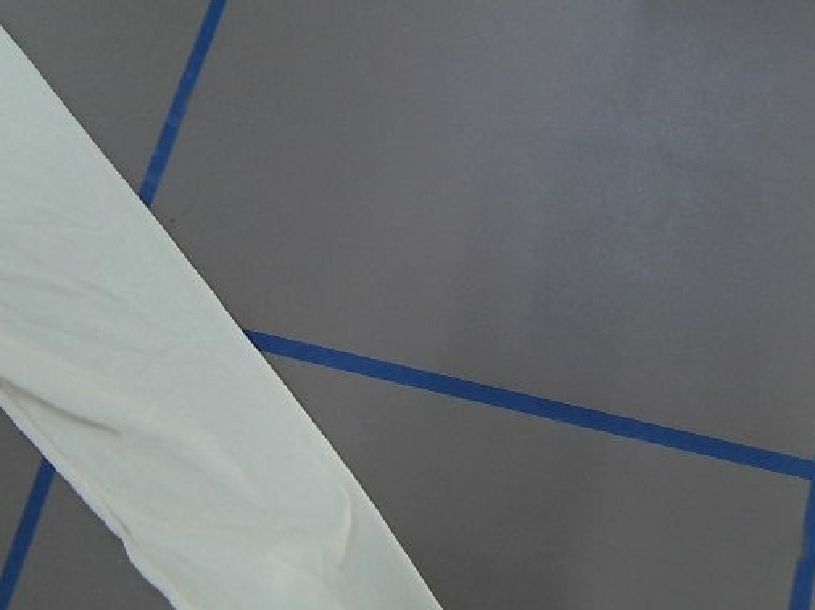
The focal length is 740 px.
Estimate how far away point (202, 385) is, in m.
0.407
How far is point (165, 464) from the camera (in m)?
0.400
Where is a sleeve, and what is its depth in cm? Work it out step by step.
Position in the image: (134, 380)
Edges: (69, 482), (250, 342)
Size in the image = √((250 - 69)² + (482 - 342)²) = 229 px
Physical size ≈ 12.2 cm
Distance from the camera = focal length × physical size / size in the image = 740 × 12.2 / 229 = 39.4 cm
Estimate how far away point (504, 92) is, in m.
0.431
